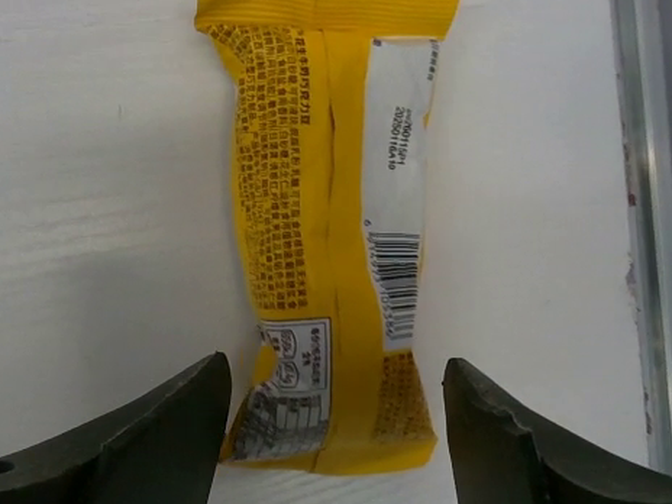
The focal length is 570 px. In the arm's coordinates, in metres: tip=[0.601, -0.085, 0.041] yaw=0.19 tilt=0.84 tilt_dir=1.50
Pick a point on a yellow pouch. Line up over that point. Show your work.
Yellow pouch: at (328, 57)
Spot straight below the gripper: (335, 371)
Offset right in the image ≈ -0.006 m
Offset up in the image ≈ 0.074 m
Image right, in the arm's axes = (cos(yaw), sin(yaw)) = (cos(0.19), sin(0.19)) = (0.982, 0.189)
Image up, in the arm's axes = (-sin(yaw), cos(yaw)) = (-0.189, 0.982)
Move = offset right · image right + offset up · image up = -0.006 · (0.982, 0.189) + 0.074 · (-0.189, 0.982) = (-0.020, 0.072) m
New position = tip + move = (0.601, -0.085) + (-0.020, 0.072) = (0.581, -0.013) m
Length of the move = √((-0.020)² + 0.072²) = 0.075 m
Lined up to begin with (within 0.02 m)? 0.075 ≥ 0.02, so no
